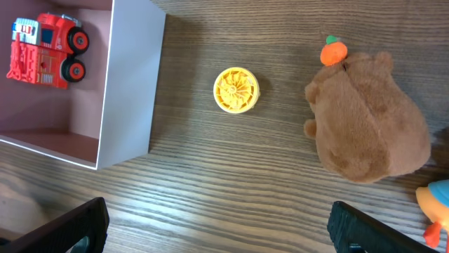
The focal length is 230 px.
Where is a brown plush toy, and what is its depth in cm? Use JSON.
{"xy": [367, 128], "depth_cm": 16.2}
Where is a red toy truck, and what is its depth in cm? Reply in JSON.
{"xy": [50, 39], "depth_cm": 28.7}
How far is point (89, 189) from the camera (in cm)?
35.3
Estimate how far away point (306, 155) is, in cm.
26.1
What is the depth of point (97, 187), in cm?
34.8
